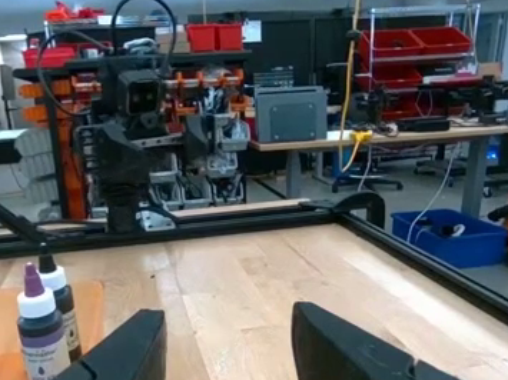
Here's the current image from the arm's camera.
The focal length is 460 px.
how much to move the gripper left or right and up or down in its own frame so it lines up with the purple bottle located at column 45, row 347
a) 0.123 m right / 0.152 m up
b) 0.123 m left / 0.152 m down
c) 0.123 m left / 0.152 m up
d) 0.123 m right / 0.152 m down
b) 0.123 m left / 0.152 m down
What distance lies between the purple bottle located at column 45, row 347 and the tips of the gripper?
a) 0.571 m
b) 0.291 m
b) 0.291 m
